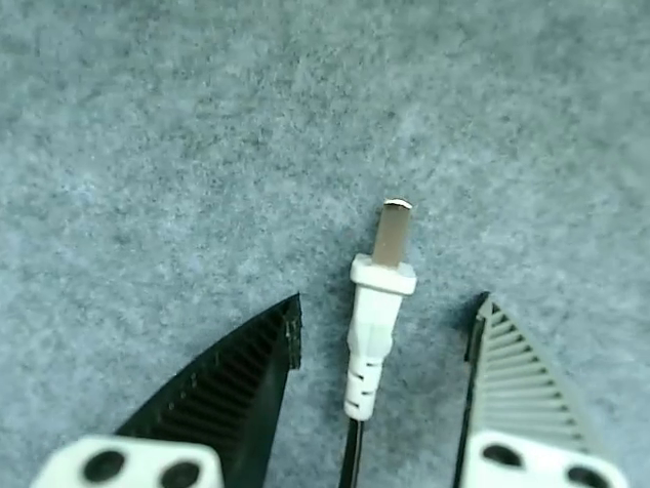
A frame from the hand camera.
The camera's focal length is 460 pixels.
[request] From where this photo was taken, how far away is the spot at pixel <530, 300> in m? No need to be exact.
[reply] 0.13
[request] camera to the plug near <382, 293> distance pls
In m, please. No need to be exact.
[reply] 0.12
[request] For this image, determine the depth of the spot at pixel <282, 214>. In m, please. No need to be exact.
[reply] 0.13
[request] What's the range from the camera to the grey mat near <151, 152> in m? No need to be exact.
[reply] 0.13
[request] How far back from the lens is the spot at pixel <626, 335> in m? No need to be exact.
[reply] 0.13
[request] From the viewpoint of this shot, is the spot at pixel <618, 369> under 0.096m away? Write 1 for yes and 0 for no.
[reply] 0
